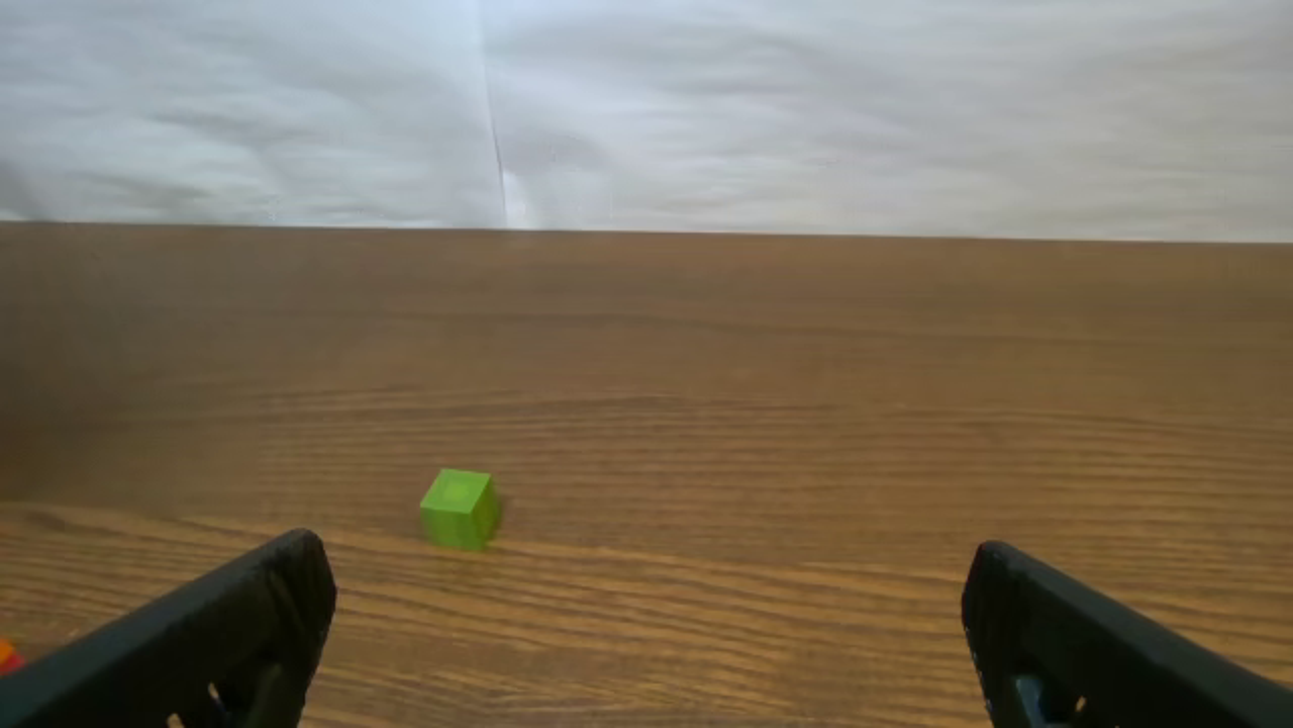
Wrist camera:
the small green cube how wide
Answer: It's about 36mm across.
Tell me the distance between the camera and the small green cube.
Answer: 315mm.
